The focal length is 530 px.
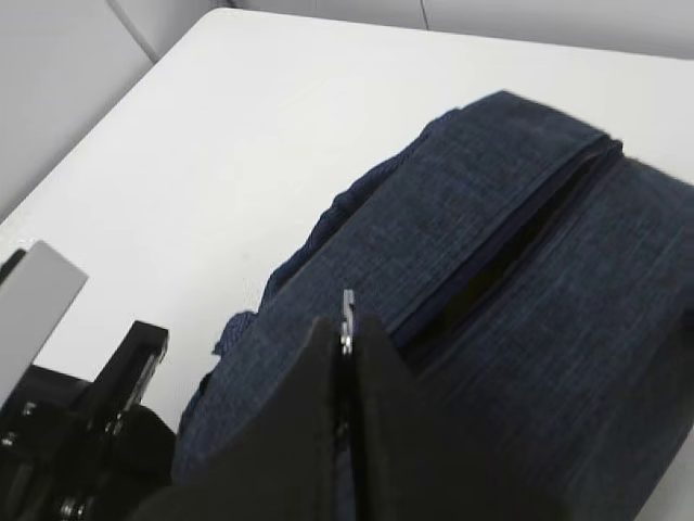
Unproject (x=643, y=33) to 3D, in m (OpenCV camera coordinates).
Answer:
(0.263, -0.186, 0.480)

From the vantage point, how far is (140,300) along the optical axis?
514 millimetres

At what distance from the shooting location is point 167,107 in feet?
2.26

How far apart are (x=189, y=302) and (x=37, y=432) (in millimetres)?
291

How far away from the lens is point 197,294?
0.49 m

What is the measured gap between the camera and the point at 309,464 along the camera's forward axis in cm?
6.7

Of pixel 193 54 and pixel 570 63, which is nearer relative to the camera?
pixel 570 63

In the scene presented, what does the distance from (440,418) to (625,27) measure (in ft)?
1.71

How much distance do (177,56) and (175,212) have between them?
299 millimetres

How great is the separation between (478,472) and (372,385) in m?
0.03

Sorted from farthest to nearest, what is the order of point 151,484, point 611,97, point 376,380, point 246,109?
point 246,109, point 611,97, point 151,484, point 376,380

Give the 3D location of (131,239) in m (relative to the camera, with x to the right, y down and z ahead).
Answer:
(-0.232, -0.002, 0.569)

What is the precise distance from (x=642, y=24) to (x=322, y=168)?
314 mm

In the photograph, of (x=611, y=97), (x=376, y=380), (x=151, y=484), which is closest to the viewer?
(x=376, y=380)

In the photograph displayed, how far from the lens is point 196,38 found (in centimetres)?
76.3

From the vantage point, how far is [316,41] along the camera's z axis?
0.65 meters

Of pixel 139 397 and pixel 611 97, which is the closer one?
pixel 139 397

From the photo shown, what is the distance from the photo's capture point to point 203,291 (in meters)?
0.49

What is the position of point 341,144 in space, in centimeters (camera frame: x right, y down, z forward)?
(-0.8, -9.7, 53.6)

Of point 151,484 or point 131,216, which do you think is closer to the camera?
point 151,484

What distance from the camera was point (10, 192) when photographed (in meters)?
0.67

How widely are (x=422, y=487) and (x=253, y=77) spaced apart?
0.65m

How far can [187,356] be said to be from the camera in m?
0.46
